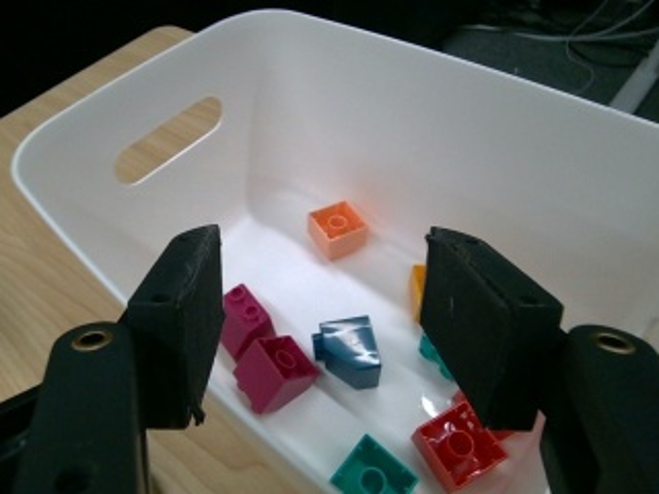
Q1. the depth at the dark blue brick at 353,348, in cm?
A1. 25.7 cm.

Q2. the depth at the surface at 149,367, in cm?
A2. 7.4 cm.

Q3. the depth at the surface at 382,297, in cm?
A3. 30.5 cm.

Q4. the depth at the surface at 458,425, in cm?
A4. 24.1 cm.

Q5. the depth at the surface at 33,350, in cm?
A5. 29.3 cm.

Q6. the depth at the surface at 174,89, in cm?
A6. 25.3 cm.

